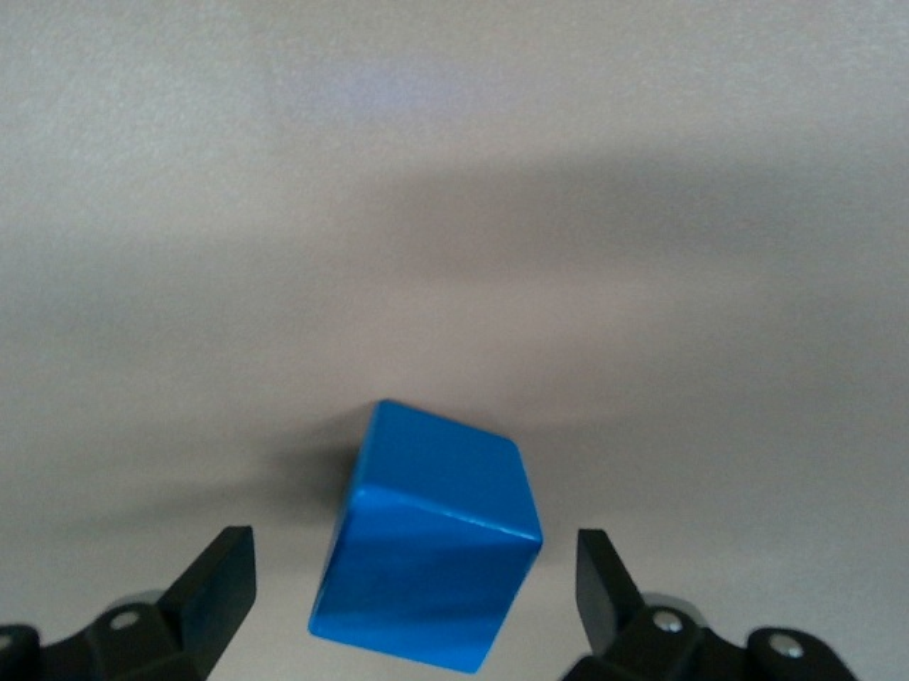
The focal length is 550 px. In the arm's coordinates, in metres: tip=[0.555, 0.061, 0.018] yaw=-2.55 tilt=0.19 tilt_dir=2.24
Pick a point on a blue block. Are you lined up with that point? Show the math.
Blue block: at (436, 535)
Where the gripper would land: (421, 542)
Error right in the picture ≈ 0.005 m
Error up in the picture ≈ 0.021 m
Picture right, in the arm's axes = (cos(yaw), sin(yaw)) = (cos(-2.55), sin(-2.55)) = (-0.830, -0.558)
Picture up, in the arm's axes = (-sin(yaw), cos(yaw)) = (0.558, -0.830)
Move = error right · picture right + error up · picture up = 0.005 · (-0.830, -0.558) + 0.021 · (0.558, -0.830) = (0.008, -0.020) m
Goal = tip + move = (0.555, 0.061) + (0.008, -0.020) = (0.563, 0.041) m
Distance to move = √(0.008² + (-0.020)²) = 0.022 m
Lined up (within 0.02 m)? 0.022 ≥ 0.02, so no
